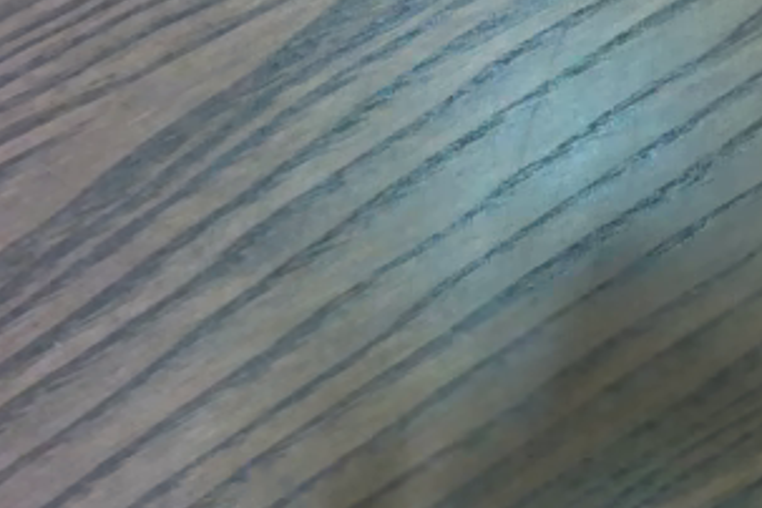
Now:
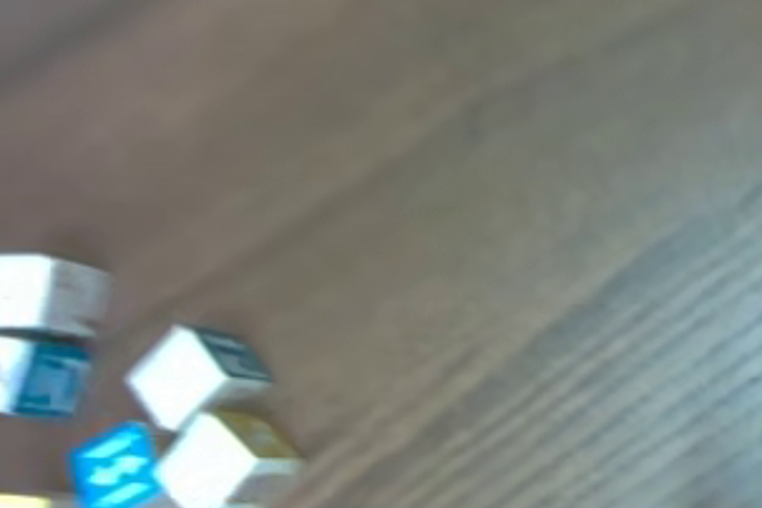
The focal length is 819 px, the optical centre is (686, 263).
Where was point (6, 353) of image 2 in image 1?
out of view
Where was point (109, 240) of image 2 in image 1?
out of view
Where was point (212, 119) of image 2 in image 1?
out of view
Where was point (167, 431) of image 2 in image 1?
out of view
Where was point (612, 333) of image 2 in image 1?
[278, 157]
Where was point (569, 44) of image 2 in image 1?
out of view
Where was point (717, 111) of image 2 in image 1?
out of view
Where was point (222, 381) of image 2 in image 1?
out of view
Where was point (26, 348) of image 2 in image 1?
out of view
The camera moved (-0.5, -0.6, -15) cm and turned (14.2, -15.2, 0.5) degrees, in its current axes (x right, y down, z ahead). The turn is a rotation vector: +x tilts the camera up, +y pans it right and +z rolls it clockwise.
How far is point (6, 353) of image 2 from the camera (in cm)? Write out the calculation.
In image 1: out of view, so can't triangulate
Depth by eye ~ 33.4 cm
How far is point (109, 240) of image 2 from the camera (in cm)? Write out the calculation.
In image 1: out of view, so can't triangulate
Depth by eye ~ 37.7 cm
